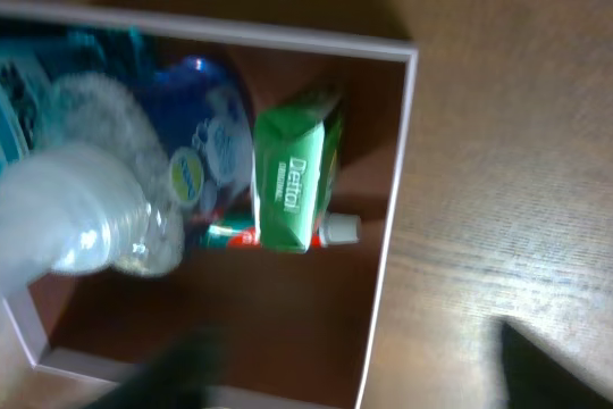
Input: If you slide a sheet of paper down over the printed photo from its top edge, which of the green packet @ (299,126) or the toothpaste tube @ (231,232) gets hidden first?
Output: the green packet
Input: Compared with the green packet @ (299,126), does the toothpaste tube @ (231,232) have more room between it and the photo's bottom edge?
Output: no
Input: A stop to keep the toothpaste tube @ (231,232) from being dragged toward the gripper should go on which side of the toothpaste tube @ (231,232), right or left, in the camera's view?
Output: right
